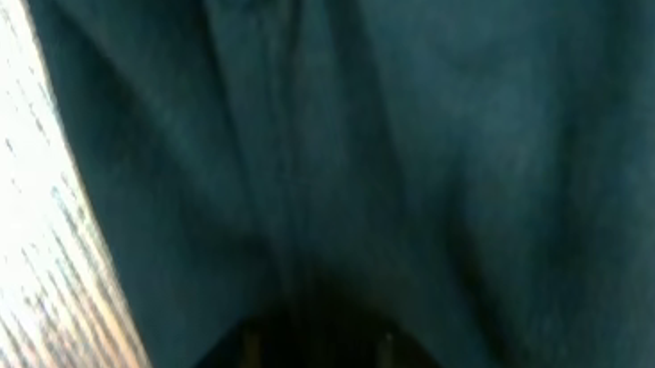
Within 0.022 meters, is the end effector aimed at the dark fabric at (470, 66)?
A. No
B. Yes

A

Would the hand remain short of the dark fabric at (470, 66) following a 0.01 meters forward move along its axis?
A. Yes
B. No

A

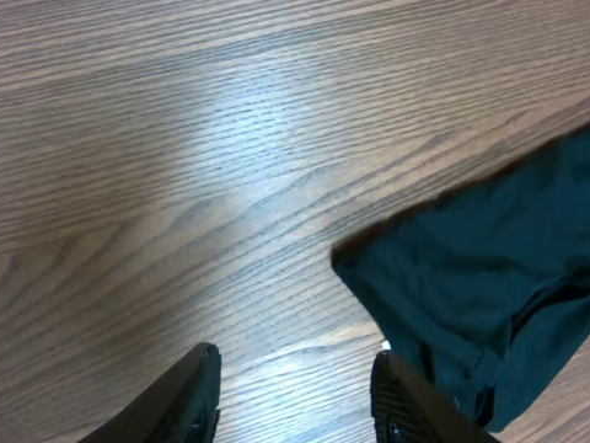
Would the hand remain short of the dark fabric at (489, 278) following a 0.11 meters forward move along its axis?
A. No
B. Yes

B

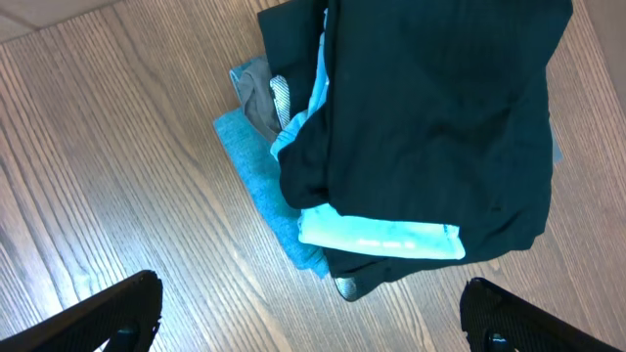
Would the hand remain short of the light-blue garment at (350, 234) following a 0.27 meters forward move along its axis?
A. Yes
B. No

B

